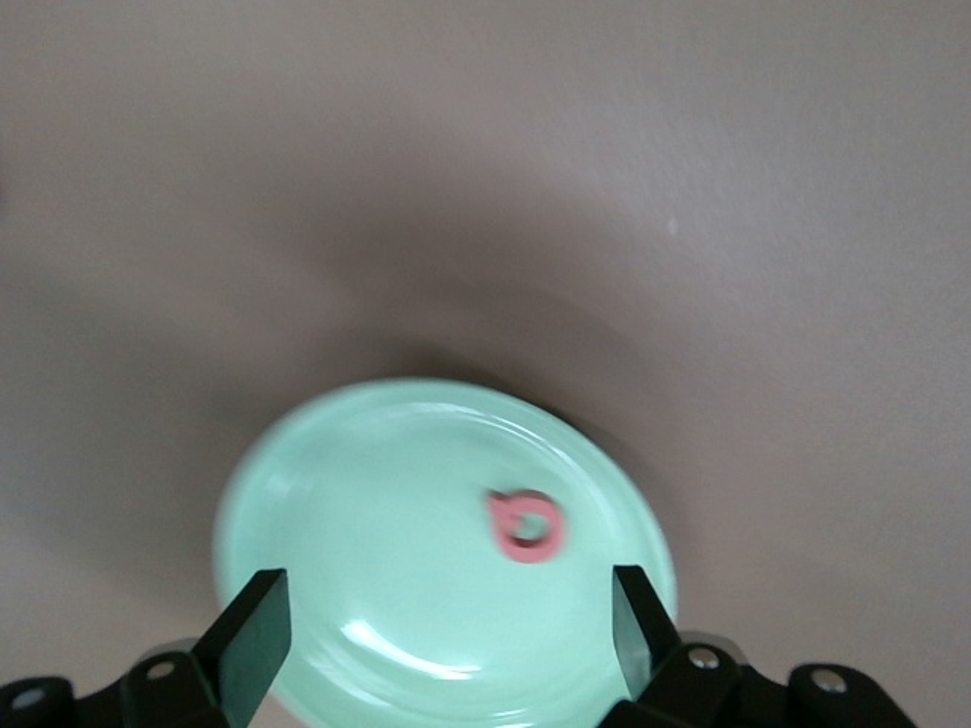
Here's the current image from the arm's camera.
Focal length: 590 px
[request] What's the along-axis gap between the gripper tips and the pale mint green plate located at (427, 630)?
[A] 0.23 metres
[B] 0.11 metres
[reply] [B] 0.11 metres
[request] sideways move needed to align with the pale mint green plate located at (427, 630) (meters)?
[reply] 0.02 metres left.
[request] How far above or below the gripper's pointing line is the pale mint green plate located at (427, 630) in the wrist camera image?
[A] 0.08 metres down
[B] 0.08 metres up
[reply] [A] 0.08 metres down
